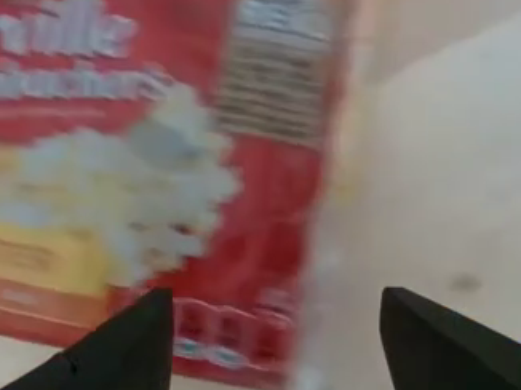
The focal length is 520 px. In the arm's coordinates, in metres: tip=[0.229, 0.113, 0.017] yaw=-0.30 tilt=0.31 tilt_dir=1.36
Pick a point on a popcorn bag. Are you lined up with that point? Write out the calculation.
Popcorn bag: at (34, 114)
Spot straight below the gripper: (273, 296)
Error right in the image ≈ -0.054 m
Error up in the image ≈ 0.043 m
Image right, in the arm's axes = (cos(yaw), sin(yaw)) = (cos(-0.30), sin(-0.30)) = (0.955, -0.296)
Image up, in the arm's axes = (-sin(yaw), cos(yaw)) = (0.296, 0.955)
Move = error right * image right + error up * image up = -0.054 * (0.955, -0.296) + 0.043 * (0.296, 0.955) = (-0.039, 0.057) m
Goal = tip + move = (0.229, 0.113) + (-0.039, 0.057) = (0.190, 0.170) m
Distance to move = sqrt((-0.039)^2 + 0.057^2) = 0.069 m
Lined up (within 0.02 m)? 0.069 >= 0.02, so no
